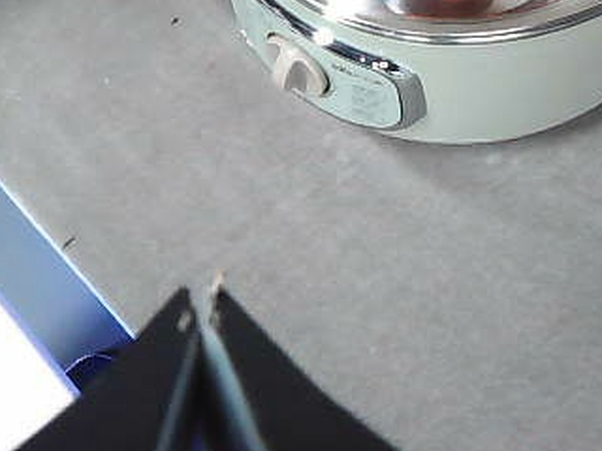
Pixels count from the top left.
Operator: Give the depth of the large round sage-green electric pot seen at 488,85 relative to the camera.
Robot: about 39.3cm
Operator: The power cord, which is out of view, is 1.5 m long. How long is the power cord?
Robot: 1.5 m
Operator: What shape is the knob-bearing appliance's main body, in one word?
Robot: Round
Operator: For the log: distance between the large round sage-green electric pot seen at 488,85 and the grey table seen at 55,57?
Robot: about 28.6cm
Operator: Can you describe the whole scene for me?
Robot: A pale green appliance with shiny metal trim and a control knob sits on a grey surface at the top of the view. Dark gripper fingers reach in from the bottom, and something blue and white is at the left edge. Most of the grey surface in the middle is empty.
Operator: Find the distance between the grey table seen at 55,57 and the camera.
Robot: about 53.4cm
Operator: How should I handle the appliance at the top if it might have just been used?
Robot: Let it cool first and avoid touching its metal parts with bare hands.
